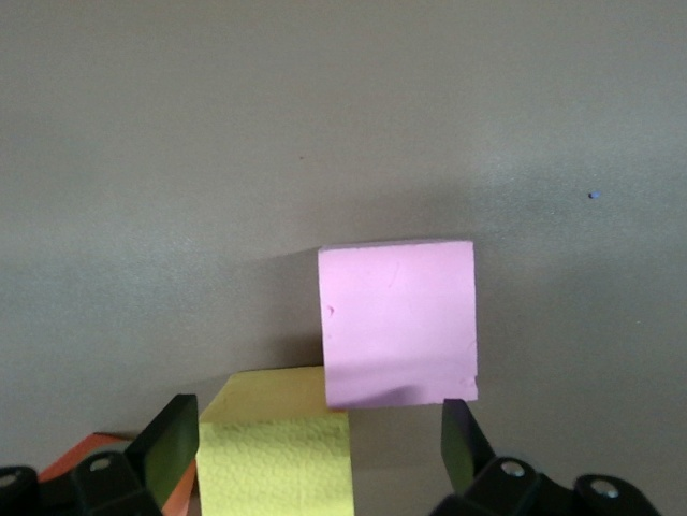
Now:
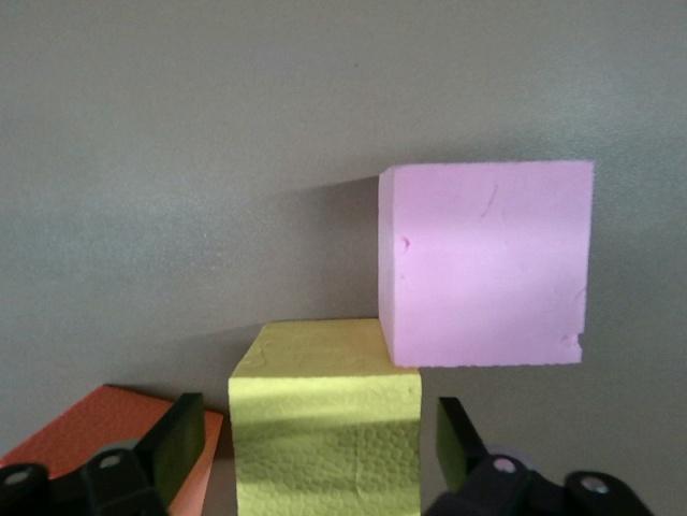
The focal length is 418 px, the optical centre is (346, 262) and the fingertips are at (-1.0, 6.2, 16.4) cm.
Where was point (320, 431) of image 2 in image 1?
[268, 465]
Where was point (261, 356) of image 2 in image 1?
[223, 403]
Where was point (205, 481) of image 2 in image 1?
[184, 512]
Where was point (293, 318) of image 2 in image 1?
[257, 368]
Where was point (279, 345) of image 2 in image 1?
[240, 393]
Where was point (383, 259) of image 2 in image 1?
[323, 319]
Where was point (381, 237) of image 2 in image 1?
[321, 300]
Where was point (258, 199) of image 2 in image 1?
[224, 268]
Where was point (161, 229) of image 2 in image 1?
[144, 296]
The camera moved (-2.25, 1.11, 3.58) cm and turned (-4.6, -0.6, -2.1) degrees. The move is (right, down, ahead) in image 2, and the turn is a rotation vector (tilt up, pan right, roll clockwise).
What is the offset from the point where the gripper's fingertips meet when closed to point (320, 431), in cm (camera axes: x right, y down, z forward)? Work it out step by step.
In image 1: (268, 465)
Lens distortion: small
Corrected for the turn = (268, 465) rotated by (4.6, 0.6, 2.1) degrees = (269, 422)
Disparity in x = 269 - 320 = -51 px
Pixels from centre = 269 - 346 = -77 px
Depth = (focal length × move right - pixels from centre × move ahead) / disparity = (418 × (-2.25) - (-77) × 3.58) / (-51) = (-940.5 - (-275.66)) / (-51) = -664.84 / (-51) = 13.0 cm
Right of the camera = (x - centre x) × depth / focal length = (320 - 346) × 13.0 / 418 = -0.8 cm
Down from the camera = (y - centre y) × depth / focal length = (431 - 262) × 13.0 / 418 = 5.3 cm
Offset = (right, down, depth) - fingertips = (-0.8, 5.3, 13.0) - (-1.0, 6.2, 16.4) = (0.2, -0.9, -3.4) cm
Would the fingertips close on that exact spot? maybe
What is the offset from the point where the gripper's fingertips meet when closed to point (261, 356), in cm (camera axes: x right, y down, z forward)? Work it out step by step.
In image 1: (223, 403)
Lens distortion: small
Corrected for the turn = (223, 403) rotated by (4.6, 0.6, 2.1) degrees = (226, 362)
Disparity in x = 226 - 261 = -35 px
Pixels from centre = 226 - 346 = -120 px
Depth = (focal length × move right - pixels from centre × move ahead) / disparity = (418 × (-2.25) - (-120) × 3.58) / (-35) = (-940.5 - (-429.6)) / (-35) = -510.9 / (-35) = 14.6 cm
Right of the camera = (x - centre x) × depth / focal length = (261 - 346) × 14.6 / 418 = -3.0 cm
Down from the camera = (y - centre y) × depth / focal length = (356 - 262) × 14.6 / 418 = 3.3 cm
Offset = (right, down, depth) - fingertips = (-3.0, 3.3, 14.6) - (-1.0, 6.2, 16.4) = (-2.0, -2.9, -1.8) cm
Would the fingertips close on that exact spot? no
